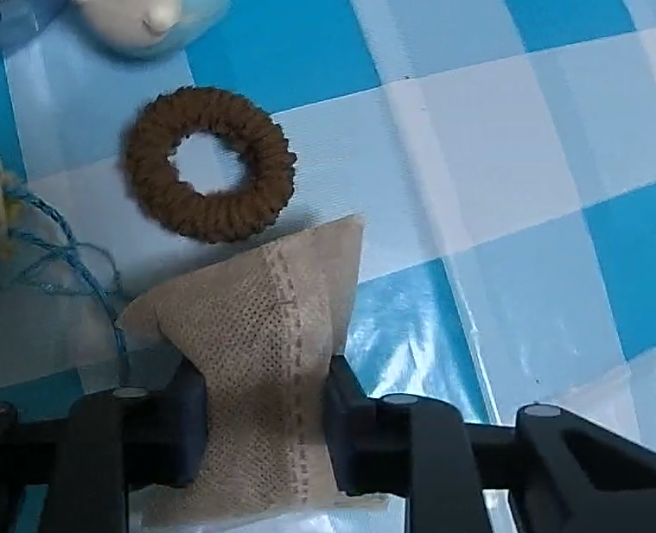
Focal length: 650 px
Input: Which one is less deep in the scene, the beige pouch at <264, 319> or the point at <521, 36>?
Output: beige pouch at <264, 319>
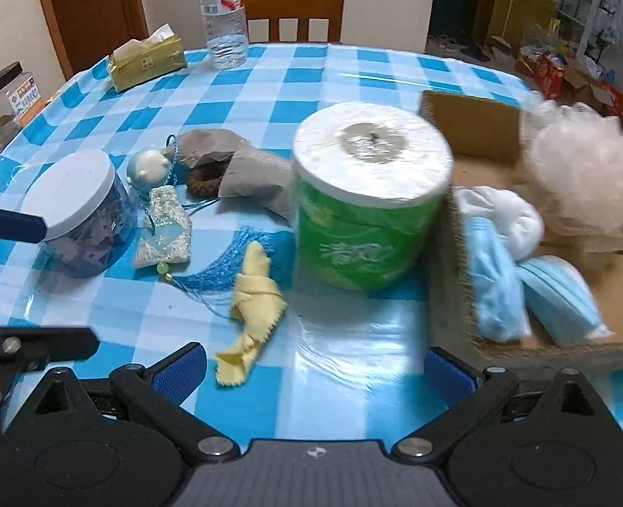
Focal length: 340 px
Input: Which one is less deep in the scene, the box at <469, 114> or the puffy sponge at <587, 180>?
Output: puffy sponge
